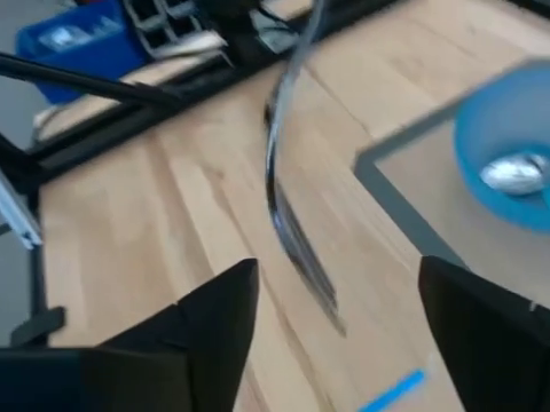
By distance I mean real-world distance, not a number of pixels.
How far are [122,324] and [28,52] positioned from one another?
2154mm

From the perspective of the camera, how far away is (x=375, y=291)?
13.08 inches

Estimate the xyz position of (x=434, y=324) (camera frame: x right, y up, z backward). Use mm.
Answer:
(41, -31, -92)

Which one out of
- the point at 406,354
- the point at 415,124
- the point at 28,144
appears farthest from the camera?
the point at 28,144

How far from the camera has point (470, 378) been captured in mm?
76

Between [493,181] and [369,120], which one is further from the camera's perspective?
[369,120]

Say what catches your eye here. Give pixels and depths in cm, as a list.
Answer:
- orange-handled spoon (518, 174): 33.5 cm

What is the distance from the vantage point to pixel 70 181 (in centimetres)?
54.2

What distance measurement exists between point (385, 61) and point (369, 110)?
0.101m

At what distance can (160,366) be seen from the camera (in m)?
0.050

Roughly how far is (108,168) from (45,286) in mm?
176

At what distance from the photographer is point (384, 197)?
38.6cm

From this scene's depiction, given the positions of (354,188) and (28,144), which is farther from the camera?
(28,144)

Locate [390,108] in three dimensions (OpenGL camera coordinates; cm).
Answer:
(14.6, 12.4, -45.7)

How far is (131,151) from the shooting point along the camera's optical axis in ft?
1.788

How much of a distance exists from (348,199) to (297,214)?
58 millimetres

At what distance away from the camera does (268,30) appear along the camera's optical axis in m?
0.565

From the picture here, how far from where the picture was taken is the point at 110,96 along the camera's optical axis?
51.1cm
